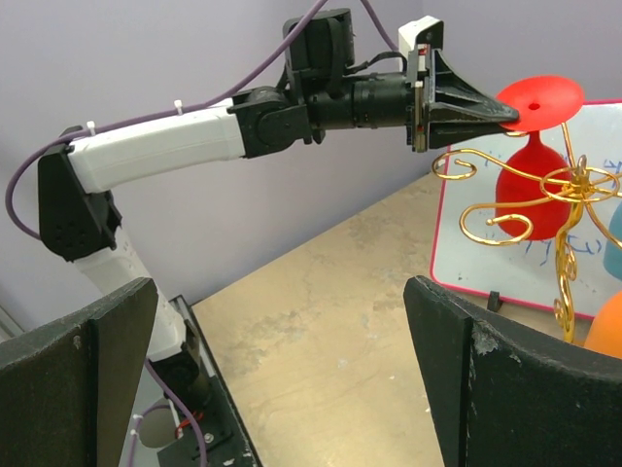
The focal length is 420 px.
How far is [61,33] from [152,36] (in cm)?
13.8

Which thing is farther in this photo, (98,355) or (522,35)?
(522,35)

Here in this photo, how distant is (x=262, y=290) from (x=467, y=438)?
0.80 m

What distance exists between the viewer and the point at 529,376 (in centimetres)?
7.7

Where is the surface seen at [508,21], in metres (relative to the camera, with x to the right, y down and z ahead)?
(0.351, -0.378, 0.777)

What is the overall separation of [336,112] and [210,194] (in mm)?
474

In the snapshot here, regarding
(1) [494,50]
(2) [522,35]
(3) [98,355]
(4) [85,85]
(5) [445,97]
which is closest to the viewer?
(3) [98,355]

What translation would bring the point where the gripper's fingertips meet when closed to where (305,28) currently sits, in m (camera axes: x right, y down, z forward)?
(0.005, -0.216, 0.262)

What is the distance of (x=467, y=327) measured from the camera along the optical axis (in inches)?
4.02

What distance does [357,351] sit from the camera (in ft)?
2.27

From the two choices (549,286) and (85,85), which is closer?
(549,286)

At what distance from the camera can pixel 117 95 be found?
708 millimetres

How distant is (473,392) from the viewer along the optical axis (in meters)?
0.10

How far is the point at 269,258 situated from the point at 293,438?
46.7 centimetres

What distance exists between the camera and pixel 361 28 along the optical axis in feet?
2.88

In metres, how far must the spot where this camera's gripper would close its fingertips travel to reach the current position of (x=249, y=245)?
0.82

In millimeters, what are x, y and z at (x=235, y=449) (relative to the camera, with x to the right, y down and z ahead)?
(-110, 315, 601)

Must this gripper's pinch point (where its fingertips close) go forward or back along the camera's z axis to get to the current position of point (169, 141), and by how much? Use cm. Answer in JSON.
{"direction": "forward", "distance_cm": 28.5}

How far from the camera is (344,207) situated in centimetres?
104.2

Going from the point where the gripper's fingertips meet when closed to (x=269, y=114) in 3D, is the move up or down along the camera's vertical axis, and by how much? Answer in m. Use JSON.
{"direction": "up", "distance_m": 0.140}

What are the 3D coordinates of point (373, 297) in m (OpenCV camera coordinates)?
(0.113, 0.116, 0.780)

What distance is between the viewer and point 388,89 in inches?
17.16

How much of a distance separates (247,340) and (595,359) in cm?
74.1

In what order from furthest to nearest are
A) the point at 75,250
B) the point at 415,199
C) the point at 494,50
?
the point at 415,199, the point at 494,50, the point at 75,250

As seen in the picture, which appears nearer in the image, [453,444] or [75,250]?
[453,444]

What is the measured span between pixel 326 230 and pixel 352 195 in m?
0.11

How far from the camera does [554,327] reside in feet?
2.06
